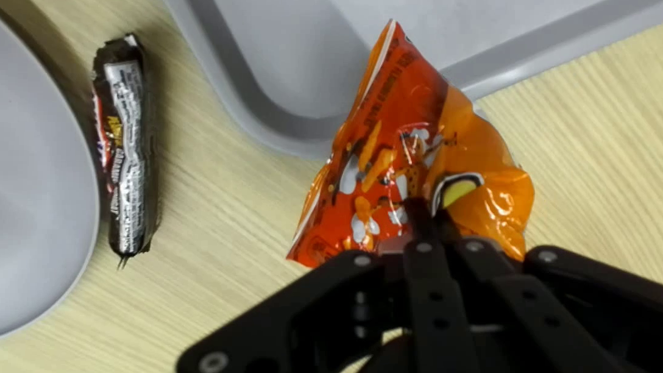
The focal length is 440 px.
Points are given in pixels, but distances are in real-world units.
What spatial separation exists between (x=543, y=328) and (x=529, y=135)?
22.7 centimetres

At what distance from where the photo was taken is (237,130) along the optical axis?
271 millimetres

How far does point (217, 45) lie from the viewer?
0.235 metres

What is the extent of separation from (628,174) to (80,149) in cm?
35.2

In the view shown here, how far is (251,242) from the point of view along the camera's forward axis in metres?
0.307

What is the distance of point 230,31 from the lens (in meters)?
0.241

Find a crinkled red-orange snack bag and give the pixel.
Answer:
(397, 103)

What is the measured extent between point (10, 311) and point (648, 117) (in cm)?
44.4

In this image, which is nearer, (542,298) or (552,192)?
(542,298)

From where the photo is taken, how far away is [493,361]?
0.279ft

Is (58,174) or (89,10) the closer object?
(89,10)

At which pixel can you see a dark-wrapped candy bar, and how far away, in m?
[126, 149], 0.247 m

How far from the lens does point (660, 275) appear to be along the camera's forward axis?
34.6 cm

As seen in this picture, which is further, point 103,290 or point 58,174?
point 103,290

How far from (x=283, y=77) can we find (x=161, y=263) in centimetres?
15.6

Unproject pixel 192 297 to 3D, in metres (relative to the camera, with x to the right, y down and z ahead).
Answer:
(-0.100, 0.080, 0.324)

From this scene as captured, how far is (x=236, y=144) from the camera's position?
27.4 centimetres

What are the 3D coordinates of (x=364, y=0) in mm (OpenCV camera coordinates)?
(18, -101, 239)

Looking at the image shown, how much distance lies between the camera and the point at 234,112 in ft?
0.811
